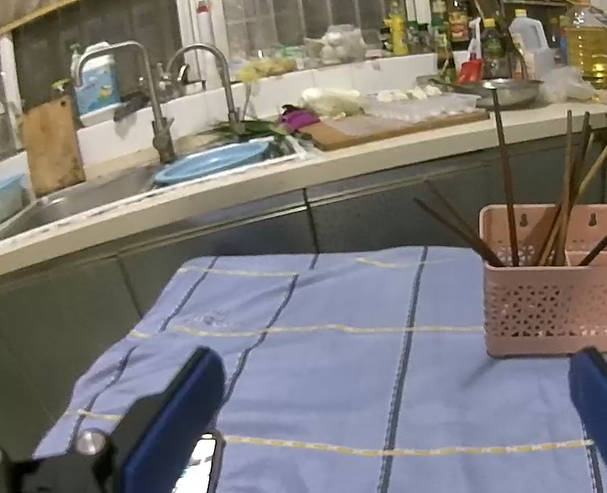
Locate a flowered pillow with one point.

I can't find the flowered pillow in this picture.

